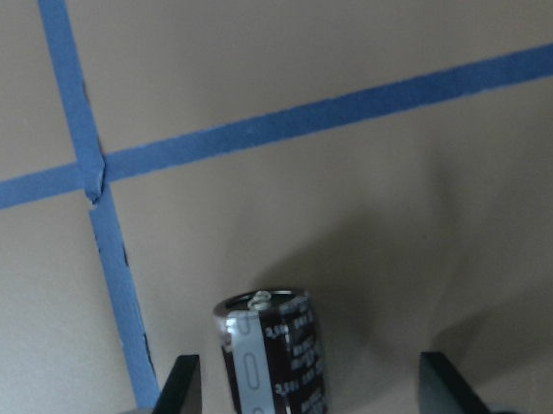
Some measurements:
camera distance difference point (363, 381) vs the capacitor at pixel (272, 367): 2.7 centimeters.
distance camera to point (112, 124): 15.7 centimeters.
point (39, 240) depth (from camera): 16.3 centimeters.
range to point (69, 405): 16.6 centimeters.
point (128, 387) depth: 16.2 centimeters.
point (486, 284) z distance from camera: 14.5 centimeters.
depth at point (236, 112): 15.1 centimeters.
